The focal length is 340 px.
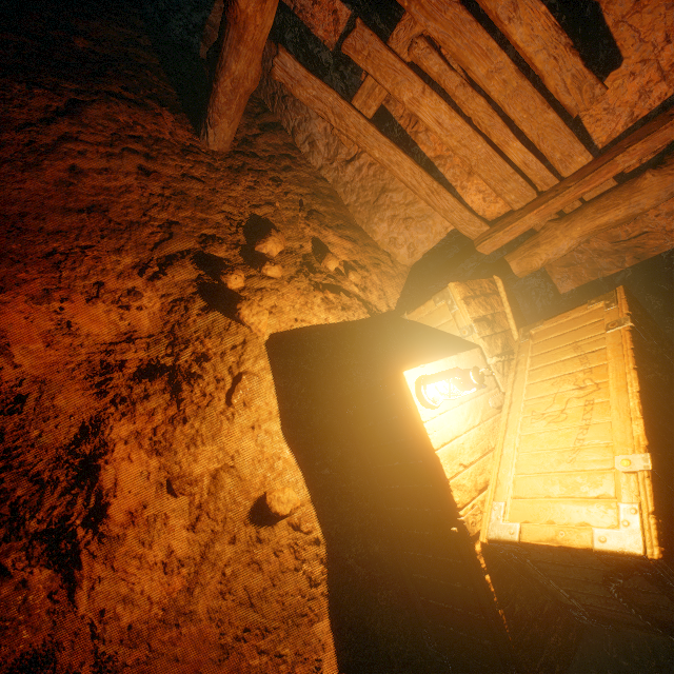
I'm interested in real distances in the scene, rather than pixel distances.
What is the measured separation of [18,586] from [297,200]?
12.1 ft

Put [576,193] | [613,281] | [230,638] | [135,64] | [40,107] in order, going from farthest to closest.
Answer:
[613,281], [135,64], [576,193], [40,107], [230,638]

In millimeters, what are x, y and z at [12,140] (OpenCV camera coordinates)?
(-2293, -1386, 2379)

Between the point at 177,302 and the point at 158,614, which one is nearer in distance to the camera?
the point at 158,614

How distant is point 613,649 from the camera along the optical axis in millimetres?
2848

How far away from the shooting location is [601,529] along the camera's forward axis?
1614 mm

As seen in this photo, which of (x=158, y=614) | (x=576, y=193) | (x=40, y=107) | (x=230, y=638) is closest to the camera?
(x=158, y=614)

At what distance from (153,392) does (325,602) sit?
1.90 metres

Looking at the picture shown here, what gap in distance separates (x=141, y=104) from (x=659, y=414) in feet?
15.4

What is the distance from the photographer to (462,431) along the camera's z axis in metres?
2.37

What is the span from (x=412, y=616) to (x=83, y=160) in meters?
4.38

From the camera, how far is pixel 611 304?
2580 mm

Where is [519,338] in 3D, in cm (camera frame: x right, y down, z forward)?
(172, 1, 318)

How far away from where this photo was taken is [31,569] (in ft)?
5.68

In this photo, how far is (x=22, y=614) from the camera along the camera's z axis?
166 centimetres

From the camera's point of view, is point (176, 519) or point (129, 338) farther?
point (129, 338)

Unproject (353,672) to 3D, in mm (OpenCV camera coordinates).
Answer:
(111, 2274, 2285)

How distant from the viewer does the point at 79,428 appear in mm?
2035

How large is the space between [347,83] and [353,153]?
649 millimetres

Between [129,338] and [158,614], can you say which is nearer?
[158,614]

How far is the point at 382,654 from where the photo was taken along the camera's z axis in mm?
2510

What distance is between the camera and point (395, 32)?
8.64 feet

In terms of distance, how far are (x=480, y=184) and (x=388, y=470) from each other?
299 cm
